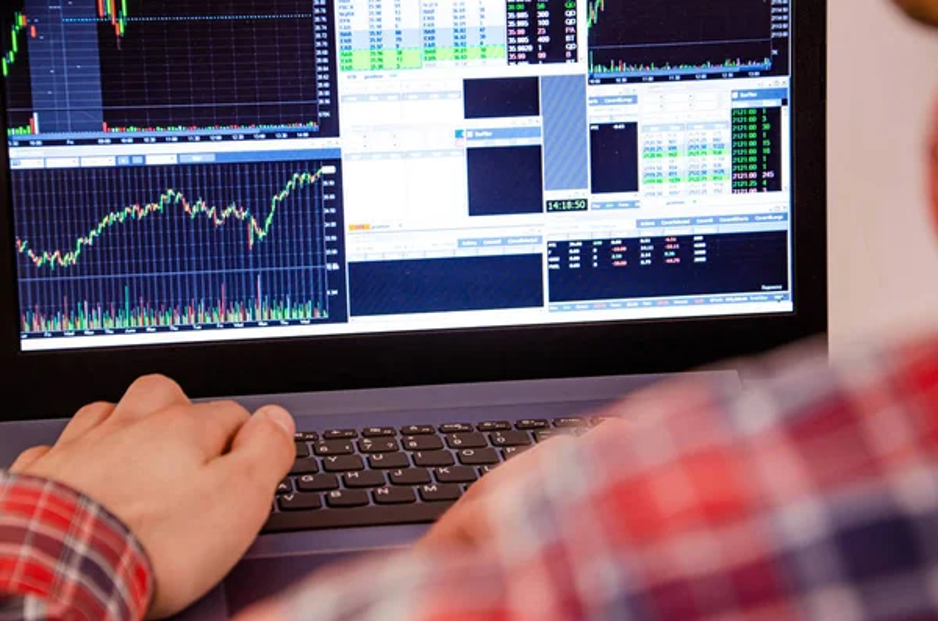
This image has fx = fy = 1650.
measured distance the laptop keyboard @ (397, 470) to the trackpad @ (274, 576) - 8.8 cm.
the trackpad distance from viewpoint - 62.2 cm.
closest to lens, the point at (671, 348) or the laptop keyboard @ (397, 470) - The laptop keyboard @ (397, 470).
